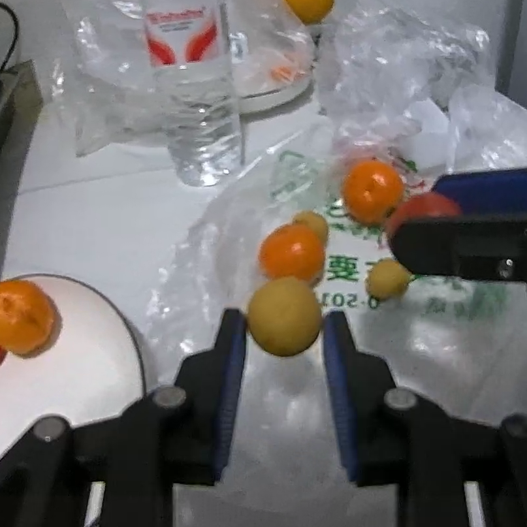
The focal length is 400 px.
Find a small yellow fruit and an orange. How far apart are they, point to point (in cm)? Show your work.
Small yellow fruit: at (282, 309), depth ≈ 12.0 cm
Orange: at (17, 309), depth ≈ 18.7 cm
Offset in the image plane ≈ 15.1 cm
Depth offset = 18.7 − 12.0 = 6.7 cm
Distance = √(offset in the image plane² + depth offset²) = √(15.1² + 6.7²) = 16.5 cm
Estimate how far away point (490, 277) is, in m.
0.095
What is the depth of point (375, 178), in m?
0.271
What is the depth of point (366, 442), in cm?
7.0
